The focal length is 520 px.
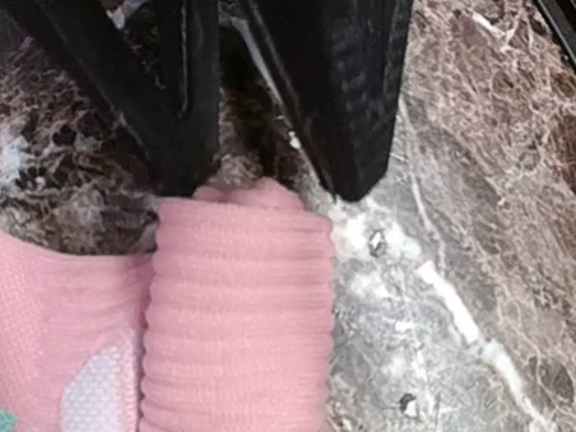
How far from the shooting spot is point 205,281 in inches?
3.39

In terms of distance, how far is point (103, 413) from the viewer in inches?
3.58

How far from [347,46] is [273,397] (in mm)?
57

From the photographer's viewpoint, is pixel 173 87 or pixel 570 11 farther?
pixel 570 11

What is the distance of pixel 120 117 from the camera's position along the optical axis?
0.098m

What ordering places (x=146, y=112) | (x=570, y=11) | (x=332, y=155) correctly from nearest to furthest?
1. (x=332, y=155)
2. (x=146, y=112)
3. (x=570, y=11)

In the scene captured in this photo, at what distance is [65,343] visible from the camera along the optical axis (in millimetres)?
97

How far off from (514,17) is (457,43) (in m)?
0.028

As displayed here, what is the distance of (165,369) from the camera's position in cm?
8.7

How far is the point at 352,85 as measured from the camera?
2.90 inches

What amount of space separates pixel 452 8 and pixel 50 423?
0.507 ft

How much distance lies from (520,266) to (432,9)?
0.257 feet

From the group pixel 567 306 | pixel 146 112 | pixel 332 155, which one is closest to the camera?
pixel 332 155

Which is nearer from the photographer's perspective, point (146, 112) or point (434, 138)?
point (146, 112)

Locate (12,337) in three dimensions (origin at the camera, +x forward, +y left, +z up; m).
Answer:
(0.097, 0.057, -0.026)

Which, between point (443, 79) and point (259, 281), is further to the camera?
point (443, 79)

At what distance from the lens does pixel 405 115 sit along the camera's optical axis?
13.5 centimetres

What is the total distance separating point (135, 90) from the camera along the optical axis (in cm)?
9.9

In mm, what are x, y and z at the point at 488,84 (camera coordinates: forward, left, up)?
(142, -59, 38)

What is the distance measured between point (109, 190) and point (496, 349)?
10.4 centimetres

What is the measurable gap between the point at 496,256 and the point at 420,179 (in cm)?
2.9

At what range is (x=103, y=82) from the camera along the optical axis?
9.3 cm

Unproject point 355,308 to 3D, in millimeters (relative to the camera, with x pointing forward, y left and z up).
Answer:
(121, -16, -22)
